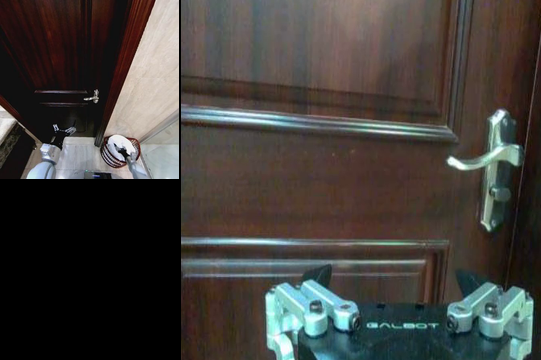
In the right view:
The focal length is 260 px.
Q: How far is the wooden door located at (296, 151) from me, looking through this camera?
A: Estimated at 15.8 inches.
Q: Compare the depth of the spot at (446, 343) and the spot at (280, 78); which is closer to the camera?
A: Closer: the spot at (446, 343)
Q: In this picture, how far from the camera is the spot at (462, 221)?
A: 17.2 inches, roughly.
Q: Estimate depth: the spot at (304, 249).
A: The camera is 16.8 inches from the spot at (304, 249).
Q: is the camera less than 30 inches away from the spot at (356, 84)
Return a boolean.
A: True
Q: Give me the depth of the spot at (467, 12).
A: 15.0 inches, roughly.
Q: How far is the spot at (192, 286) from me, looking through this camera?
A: Roughly 16.7 inches from the viewpoint.
